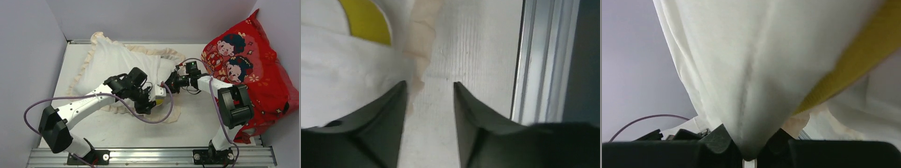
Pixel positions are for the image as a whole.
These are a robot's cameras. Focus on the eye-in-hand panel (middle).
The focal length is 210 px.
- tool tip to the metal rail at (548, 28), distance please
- 24.7 cm
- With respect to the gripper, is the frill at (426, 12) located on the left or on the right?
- left
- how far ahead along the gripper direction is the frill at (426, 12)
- 15.4 cm
